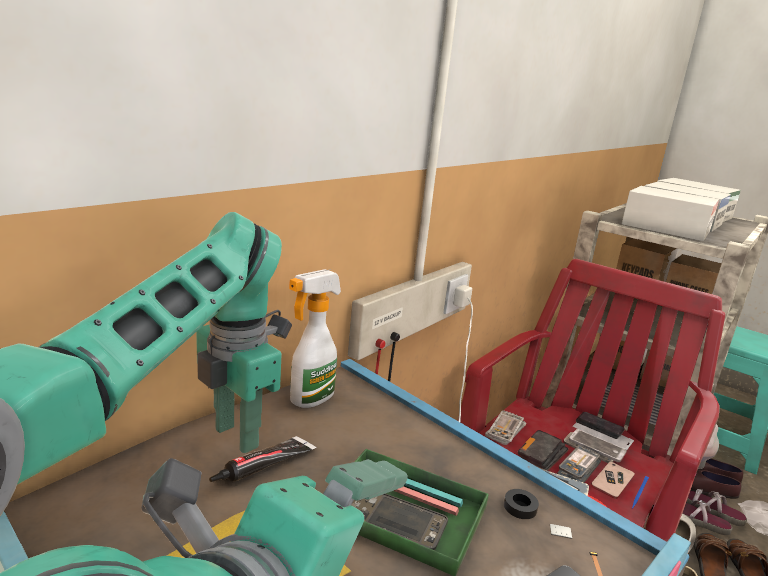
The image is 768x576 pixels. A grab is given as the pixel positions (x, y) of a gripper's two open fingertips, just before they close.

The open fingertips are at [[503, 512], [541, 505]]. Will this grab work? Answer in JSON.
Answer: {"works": true}

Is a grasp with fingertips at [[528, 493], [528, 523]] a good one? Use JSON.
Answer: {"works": true}

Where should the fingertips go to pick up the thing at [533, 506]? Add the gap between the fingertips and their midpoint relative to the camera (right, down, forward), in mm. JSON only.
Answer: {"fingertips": [[496, 498], [545, 514]], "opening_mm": 65, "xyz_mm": [180, 288, 764]}

